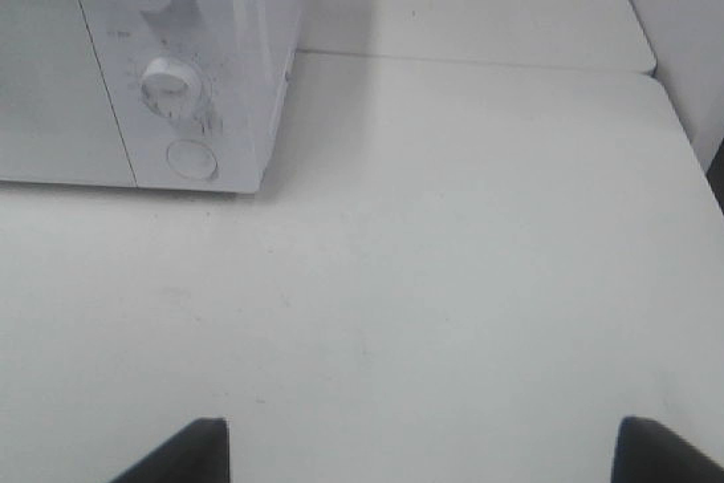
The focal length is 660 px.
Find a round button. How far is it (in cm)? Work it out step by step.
Location: (192, 159)
Opposite edges: (167, 159), (215, 159)
Span in pixels = 215 - 167 = 48 px
Physical span ≈ 3.5 cm
Depth = focal length × physical span / span in pixels = 660 × 3.5 / 48 = 48.1 cm
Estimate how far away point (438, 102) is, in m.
0.657
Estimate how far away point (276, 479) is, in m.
0.383
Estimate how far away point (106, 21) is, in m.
0.417
